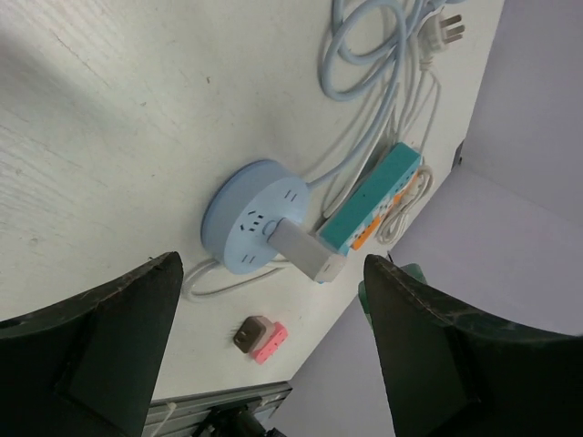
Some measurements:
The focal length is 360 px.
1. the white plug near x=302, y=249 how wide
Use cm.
Width-wise, the white plug near x=302, y=249 comes in at 2.9 centimeters.
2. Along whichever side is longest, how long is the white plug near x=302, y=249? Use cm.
A ruler laid along the white plug near x=302, y=249 would read about 7.1 centimeters.
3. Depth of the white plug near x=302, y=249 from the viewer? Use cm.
The white plug near x=302, y=249 appears at a camera distance of 30.2 centimeters.
